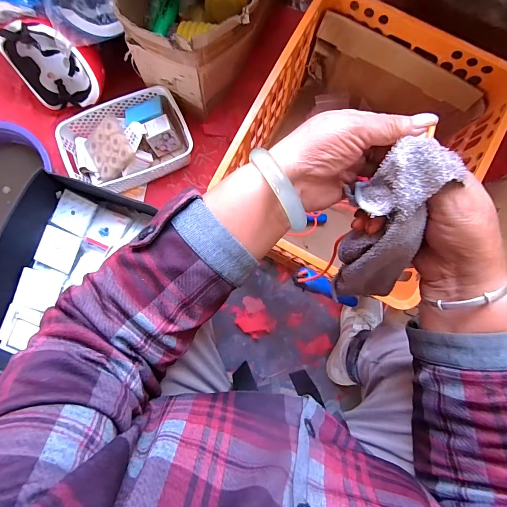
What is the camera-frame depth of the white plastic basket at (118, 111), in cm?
76.7
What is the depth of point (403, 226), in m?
0.242
